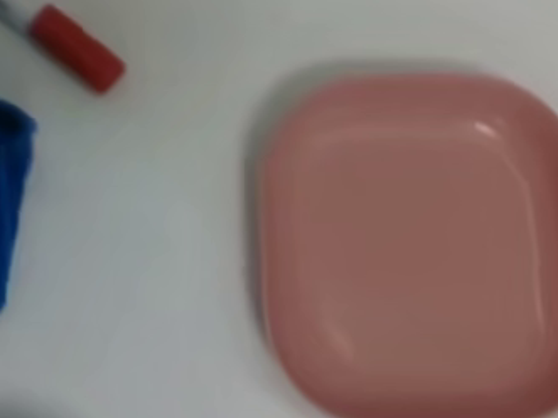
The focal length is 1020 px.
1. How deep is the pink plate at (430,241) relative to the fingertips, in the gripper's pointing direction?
25.0 cm
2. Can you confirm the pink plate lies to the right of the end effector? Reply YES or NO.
YES
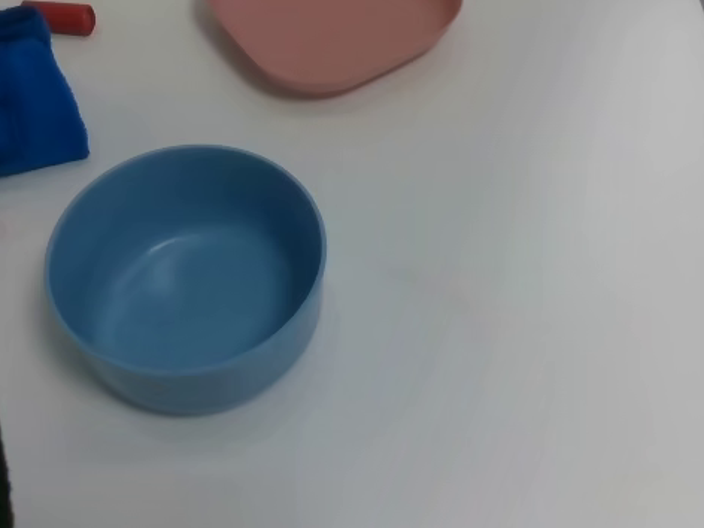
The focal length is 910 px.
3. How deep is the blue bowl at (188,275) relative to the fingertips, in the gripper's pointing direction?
27.9 cm
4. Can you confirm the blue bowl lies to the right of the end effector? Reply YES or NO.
NO
